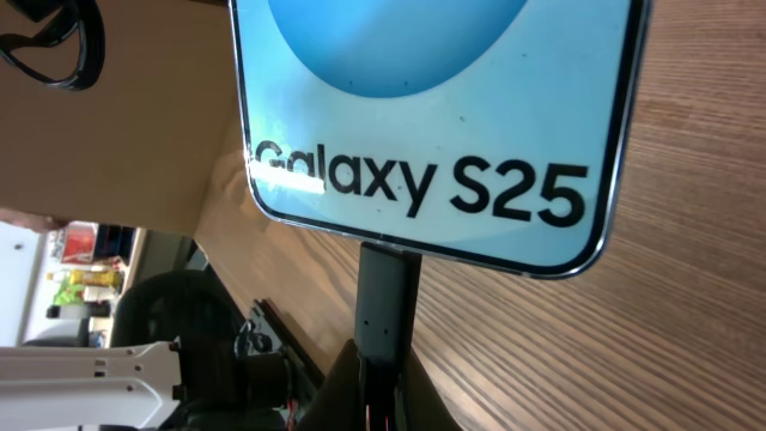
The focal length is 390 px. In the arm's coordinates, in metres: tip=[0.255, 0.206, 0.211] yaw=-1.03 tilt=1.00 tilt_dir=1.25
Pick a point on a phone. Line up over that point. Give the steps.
Phone: at (435, 109)
Spot straight below the gripper: (628, 335)
Offset right in the image ≈ 0.040 m (measured parallel to the ground, though from here the point appears left of the landing spot)
Offset up in the image ≈ 0.040 m
Image right, in the arm's axes = (cos(yaw), sin(yaw)) = (cos(-1.03), sin(-1.03)) = (0.515, -0.857)
Image up, in the arm's axes = (-sin(yaw), cos(yaw)) = (0.857, 0.515)
Move = offset right × image right + offset up × image up = 0.040 × (0.515, -0.857) + 0.040 × (0.857, 0.515) = (0.055, -0.014) m
New position = tip + move = (0.255, 0.206) + (0.055, -0.014) = (0.310, 0.192) m
Length of the move = √(0.055² + (-0.014)²) = 0.057 m
Lined up before moving (within 0.02 m)? 0.057 ≥ 0.02, so no
